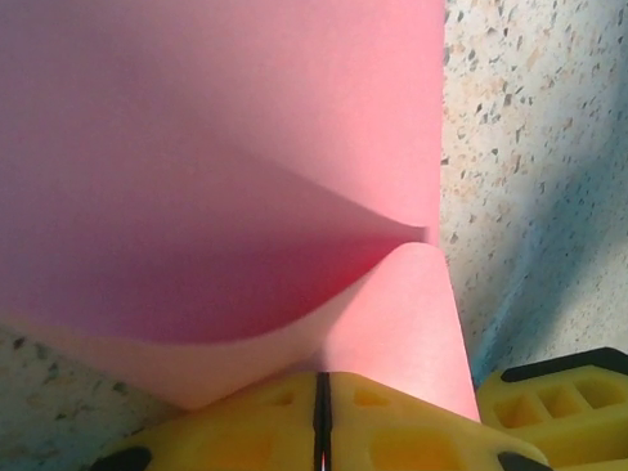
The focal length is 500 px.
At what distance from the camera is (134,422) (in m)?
0.070

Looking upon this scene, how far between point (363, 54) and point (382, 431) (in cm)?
5.3

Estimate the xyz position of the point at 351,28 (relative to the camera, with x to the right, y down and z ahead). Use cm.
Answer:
(0.5, -2.8, 6.7)

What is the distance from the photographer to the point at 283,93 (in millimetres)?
64

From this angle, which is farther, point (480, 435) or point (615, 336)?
point (615, 336)

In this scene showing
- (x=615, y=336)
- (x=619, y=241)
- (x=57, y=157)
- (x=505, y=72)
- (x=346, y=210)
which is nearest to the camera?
(x=57, y=157)

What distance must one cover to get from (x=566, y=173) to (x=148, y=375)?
0.439 feet

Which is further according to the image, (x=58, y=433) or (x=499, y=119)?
(x=499, y=119)

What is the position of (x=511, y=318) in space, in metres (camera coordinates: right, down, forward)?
(0.064, 0.027, 0.163)

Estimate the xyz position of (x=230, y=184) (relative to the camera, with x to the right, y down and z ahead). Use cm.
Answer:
(-1.1, -0.7, 6.4)

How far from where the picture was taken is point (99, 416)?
2.58 inches

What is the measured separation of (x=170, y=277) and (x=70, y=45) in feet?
0.095

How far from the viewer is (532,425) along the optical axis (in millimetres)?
132

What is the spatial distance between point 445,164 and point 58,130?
74mm

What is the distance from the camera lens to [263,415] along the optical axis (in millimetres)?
73

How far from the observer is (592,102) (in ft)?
0.472

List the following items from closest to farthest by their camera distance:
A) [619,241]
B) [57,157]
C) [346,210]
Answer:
[57,157] → [346,210] → [619,241]

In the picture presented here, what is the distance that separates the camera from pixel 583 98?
0.138 metres

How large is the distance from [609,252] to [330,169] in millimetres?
198

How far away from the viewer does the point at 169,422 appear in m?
0.072

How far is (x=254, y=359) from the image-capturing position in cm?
7.9

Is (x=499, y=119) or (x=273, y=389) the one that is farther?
(x=499, y=119)

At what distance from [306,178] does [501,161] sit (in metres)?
0.065
